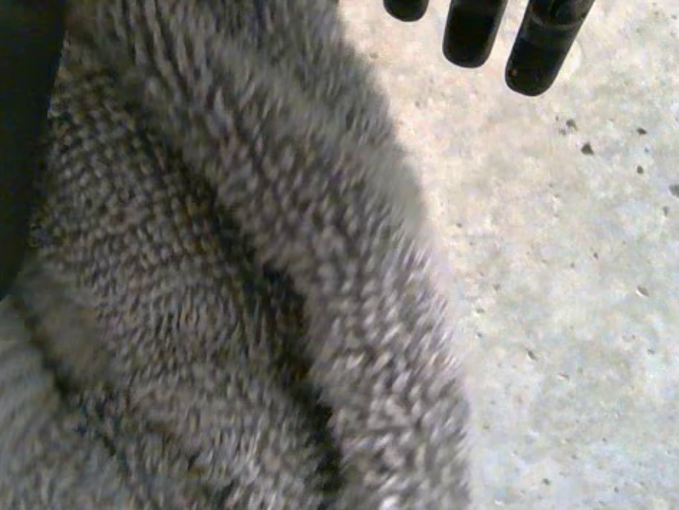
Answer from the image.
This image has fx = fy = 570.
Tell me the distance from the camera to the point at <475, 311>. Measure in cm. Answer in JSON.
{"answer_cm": 48.5}
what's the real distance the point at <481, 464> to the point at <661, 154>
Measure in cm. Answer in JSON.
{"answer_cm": 29.4}
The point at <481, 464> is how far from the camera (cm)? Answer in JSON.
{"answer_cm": 51.1}
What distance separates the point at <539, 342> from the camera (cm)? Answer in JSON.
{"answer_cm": 48.5}
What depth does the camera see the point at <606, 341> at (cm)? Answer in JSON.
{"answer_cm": 47.8}
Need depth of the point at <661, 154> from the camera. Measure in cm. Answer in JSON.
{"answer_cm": 44.5}
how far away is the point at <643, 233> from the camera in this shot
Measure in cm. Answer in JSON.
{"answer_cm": 45.8}
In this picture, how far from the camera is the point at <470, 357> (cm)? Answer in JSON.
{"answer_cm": 49.4}
